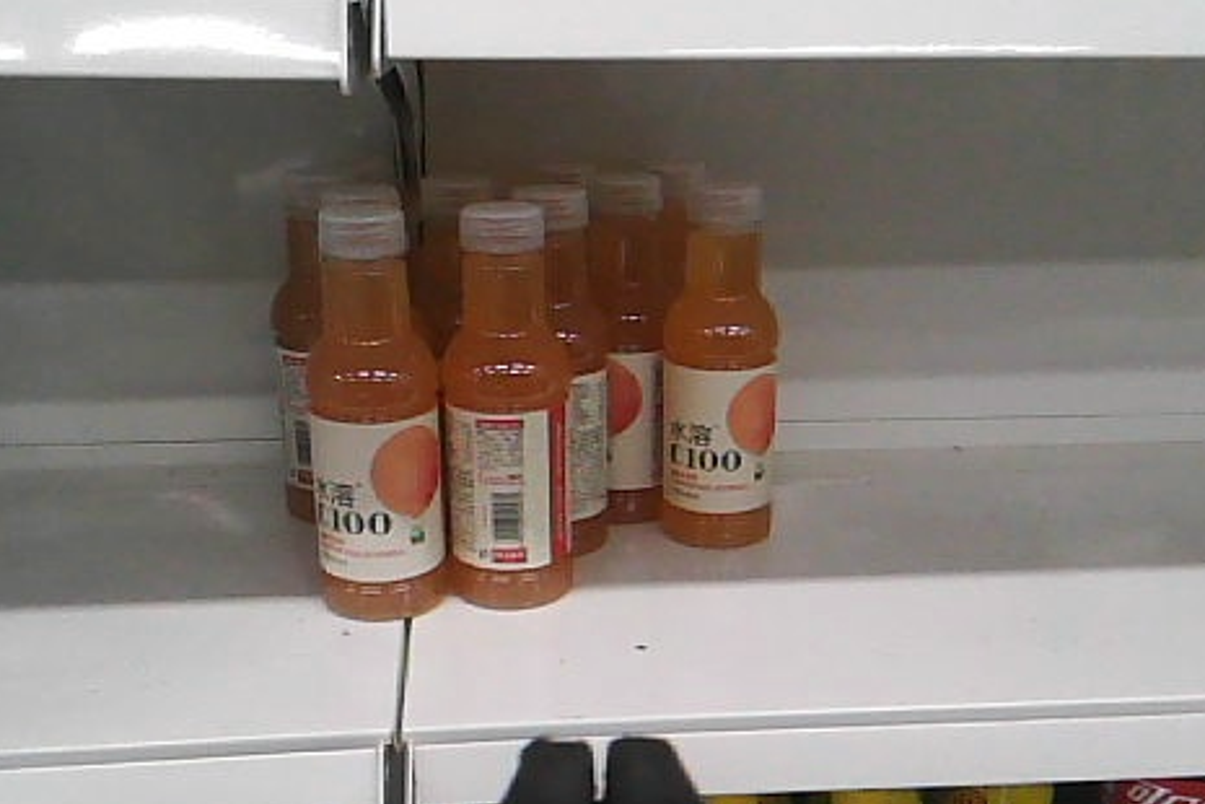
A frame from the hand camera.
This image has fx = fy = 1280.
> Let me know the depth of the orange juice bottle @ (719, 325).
68.7 centimetres or so.
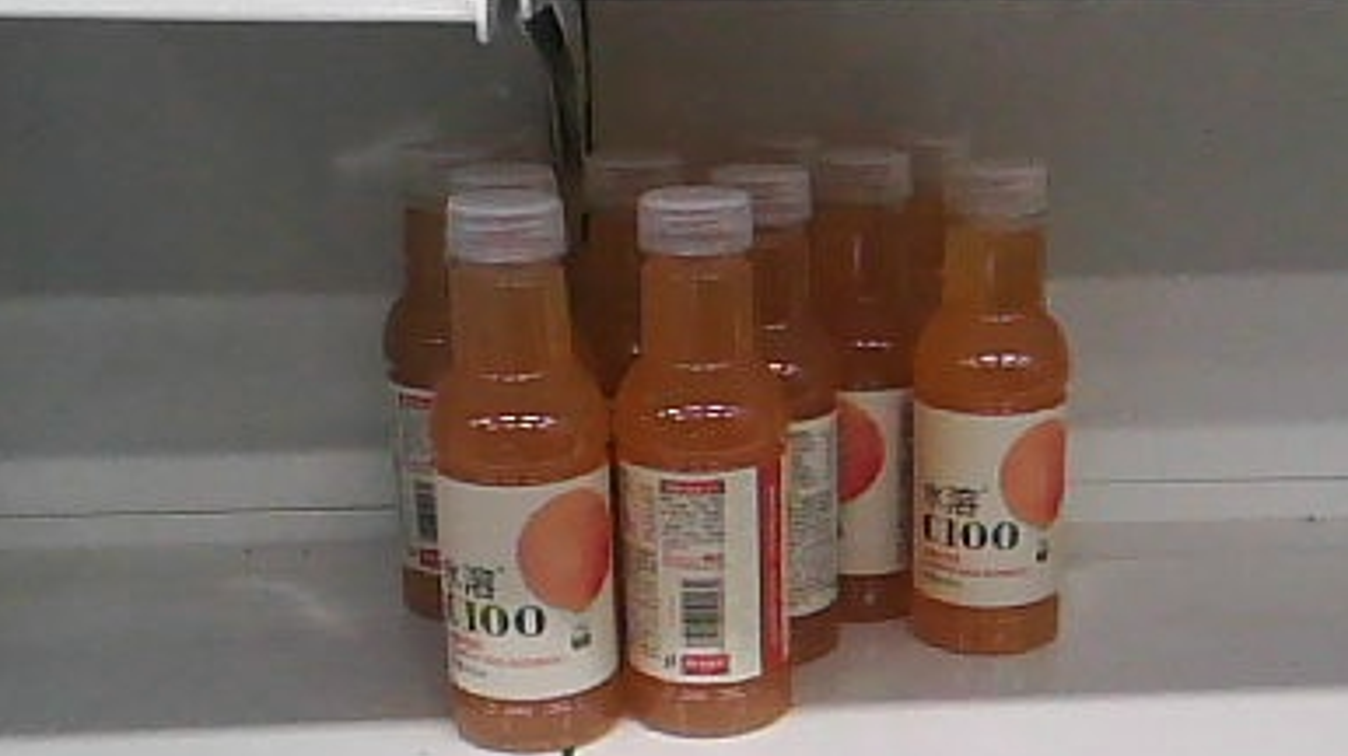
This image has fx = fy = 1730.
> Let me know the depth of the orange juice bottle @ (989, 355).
68.5 centimetres or so.
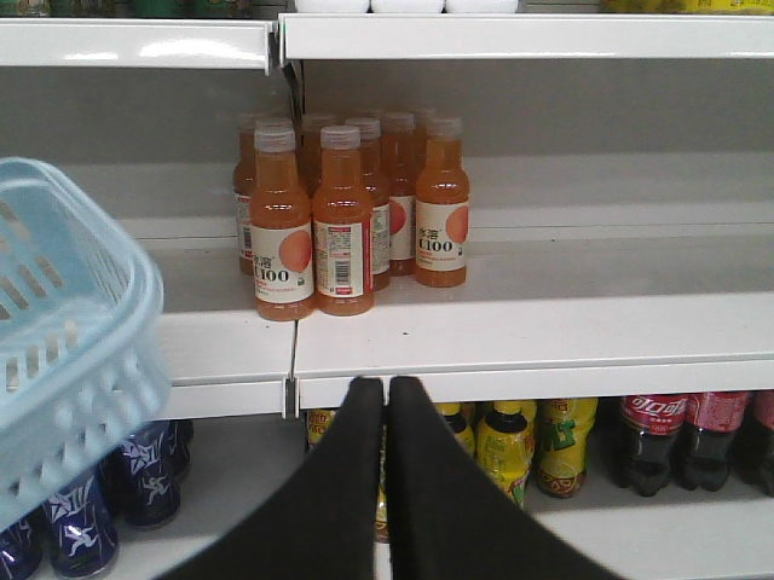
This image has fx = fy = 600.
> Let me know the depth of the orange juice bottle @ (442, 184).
68.7 centimetres or so.
